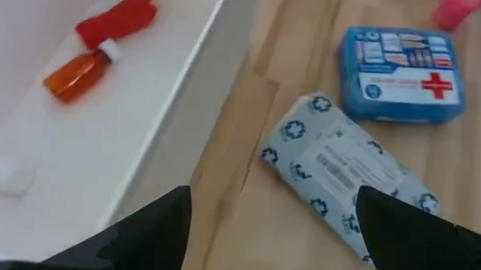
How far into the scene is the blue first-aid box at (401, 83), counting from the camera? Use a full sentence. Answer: From where the picture was taken, the blue first-aid box at (401, 83) is about 43.4 centimeters away.
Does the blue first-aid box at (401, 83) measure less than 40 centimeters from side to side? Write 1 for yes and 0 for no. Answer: 1
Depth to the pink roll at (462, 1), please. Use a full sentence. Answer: The pink roll at (462, 1) lies at roughly 50.3 centimeters from the camera.
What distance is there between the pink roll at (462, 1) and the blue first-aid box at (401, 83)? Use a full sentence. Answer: The distance of the pink roll at (462, 1) from the blue first-aid box at (401, 83) is about 21.8 centimeters.
